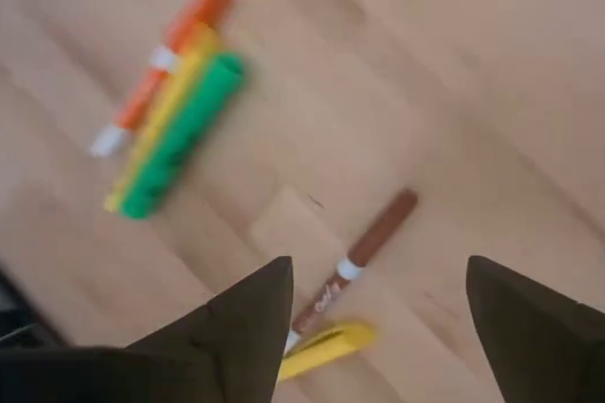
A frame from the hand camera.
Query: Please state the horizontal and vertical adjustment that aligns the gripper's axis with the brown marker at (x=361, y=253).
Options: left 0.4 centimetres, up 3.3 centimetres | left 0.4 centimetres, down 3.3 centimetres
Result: left 0.4 centimetres, down 3.3 centimetres
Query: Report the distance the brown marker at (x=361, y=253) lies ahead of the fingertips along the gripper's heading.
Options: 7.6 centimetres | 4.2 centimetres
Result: 7.6 centimetres
